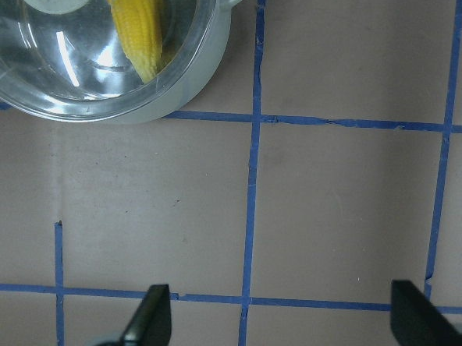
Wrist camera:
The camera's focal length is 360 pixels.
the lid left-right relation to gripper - left
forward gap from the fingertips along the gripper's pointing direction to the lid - 24.8 cm
